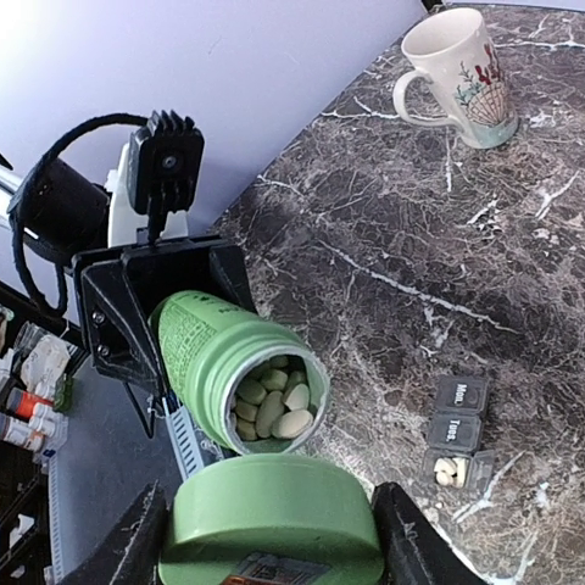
If this photo were flipped left-to-right, would the cream mug at (450, 51) appear to the left or right of the pill bottle at (212, 340)?
Left.
A scan reads the image's pixels row by row starting from the top. Which does it reach first, the pill bottle at (212, 340) or the cream mug at (450, 51)?
The cream mug.
If the pill bottle at (212, 340) were turned to face toward the cream mug at (450, 51), which way would it face in the image, left or right?
Right.
If the gripper ignored the item closer to the image's top edge, which of the cream mug at (450, 51) or the pill bottle at (212, 340) would it pick?
The pill bottle.
